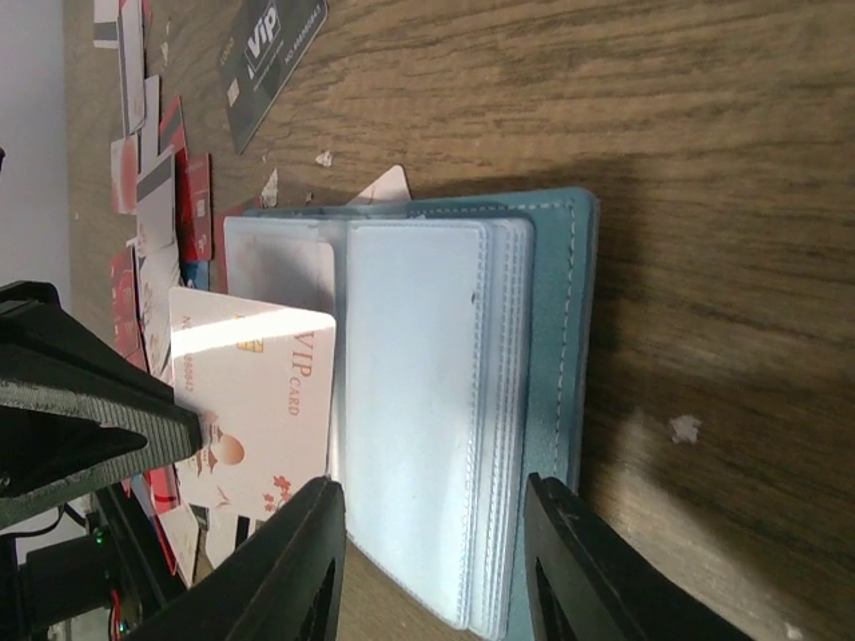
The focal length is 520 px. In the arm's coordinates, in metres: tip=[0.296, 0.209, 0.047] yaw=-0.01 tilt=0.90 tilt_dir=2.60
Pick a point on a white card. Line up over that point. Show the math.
White card: pixel (250, 359)
Where the gripper would land: (512, 480)
Gap right in the picture ≈ -0.078 m
Gap up in the picture ≈ 0.021 m
Picture right, in the arm's axes = (cos(yaw), sin(yaw)) = (cos(-0.01), sin(-0.01)) = (1.000, -0.010)
Picture up, in the arm's axes = (-sin(yaw), cos(yaw)) = (0.010, 1.000)
Move = gap right × picture right + gap up × picture up = -0.078 × (1.000, -0.010) + 0.021 × (0.010, 1.000) = (-0.078, 0.022) m
New position = tip + move = (0.296, 0.209) + (-0.078, 0.022) = (0.218, 0.231) m
Distance to move = √((-0.078)² + 0.022²) = 0.081 m
Lined up before the move (within 0.02 m)? 0.081 ≥ 0.02, so no
